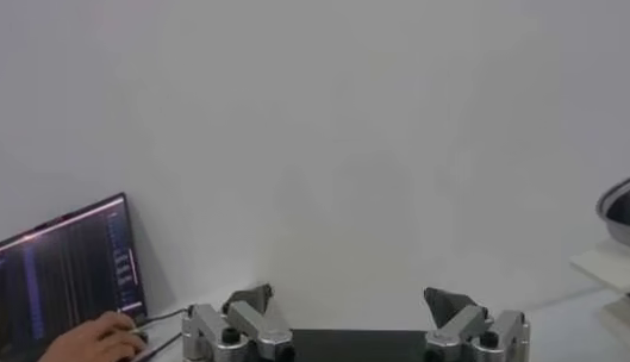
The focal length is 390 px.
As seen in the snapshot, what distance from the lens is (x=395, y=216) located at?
0.682 m

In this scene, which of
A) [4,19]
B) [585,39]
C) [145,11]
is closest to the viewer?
[585,39]

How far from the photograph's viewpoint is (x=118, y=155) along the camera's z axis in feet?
2.592

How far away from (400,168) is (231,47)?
14.54 inches

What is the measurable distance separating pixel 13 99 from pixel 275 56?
1.831ft

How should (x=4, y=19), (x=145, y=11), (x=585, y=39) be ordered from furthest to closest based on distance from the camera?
(x=4, y=19)
(x=145, y=11)
(x=585, y=39)

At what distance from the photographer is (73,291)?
78.8 centimetres

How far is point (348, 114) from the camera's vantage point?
0.683m

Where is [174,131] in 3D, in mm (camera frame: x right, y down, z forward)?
(-265, -93, 759)

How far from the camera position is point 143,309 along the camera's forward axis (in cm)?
74.9

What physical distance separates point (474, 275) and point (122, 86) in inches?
29.14

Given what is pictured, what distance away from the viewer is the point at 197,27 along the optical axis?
2.378ft

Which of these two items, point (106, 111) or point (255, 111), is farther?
point (106, 111)

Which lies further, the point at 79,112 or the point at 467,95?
the point at 79,112

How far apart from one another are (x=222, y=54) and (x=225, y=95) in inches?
2.88

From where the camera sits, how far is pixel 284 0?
685 mm

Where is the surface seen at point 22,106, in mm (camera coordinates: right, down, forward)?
(-592, -149, 822)

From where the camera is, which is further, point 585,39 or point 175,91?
point 175,91

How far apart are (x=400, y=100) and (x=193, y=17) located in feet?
1.313

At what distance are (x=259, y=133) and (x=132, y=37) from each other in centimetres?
30.1

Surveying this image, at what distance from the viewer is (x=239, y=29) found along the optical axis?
70.8cm

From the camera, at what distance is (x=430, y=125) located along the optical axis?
65.4 centimetres

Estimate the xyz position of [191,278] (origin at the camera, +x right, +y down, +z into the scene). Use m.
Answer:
(-0.246, 0.193, 0.783)
